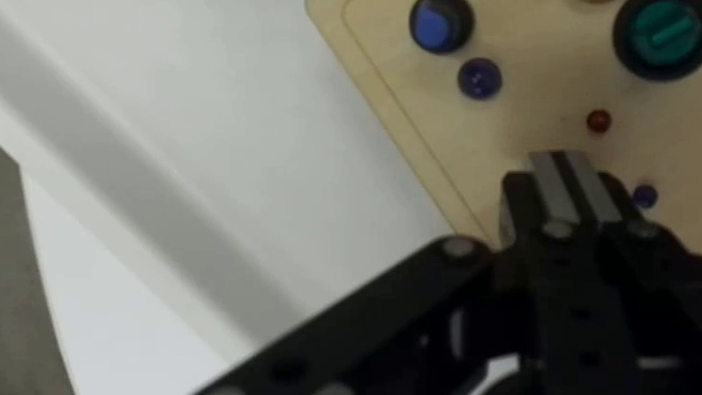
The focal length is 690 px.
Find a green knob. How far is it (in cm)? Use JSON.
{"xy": [667, 25], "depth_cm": 15.4}
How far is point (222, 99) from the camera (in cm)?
21.9
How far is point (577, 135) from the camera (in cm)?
16.7
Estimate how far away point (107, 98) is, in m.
0.225
